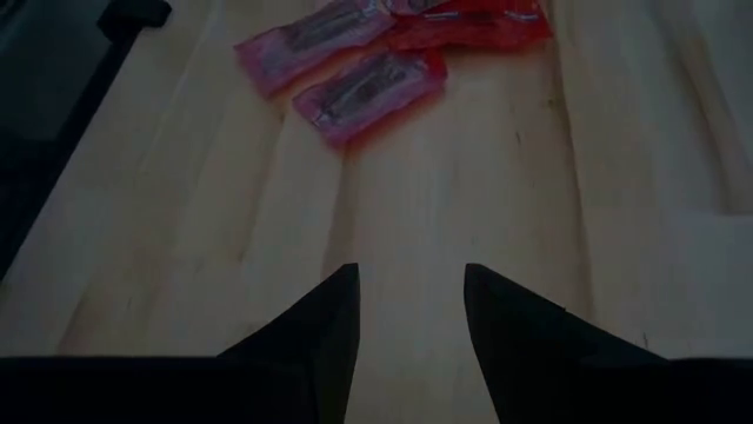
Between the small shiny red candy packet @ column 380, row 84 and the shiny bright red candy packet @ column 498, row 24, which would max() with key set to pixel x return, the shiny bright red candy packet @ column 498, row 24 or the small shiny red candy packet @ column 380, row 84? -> the shiny bright red candy packet
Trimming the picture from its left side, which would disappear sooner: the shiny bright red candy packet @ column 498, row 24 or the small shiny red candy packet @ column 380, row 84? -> the small shiny red candy packet
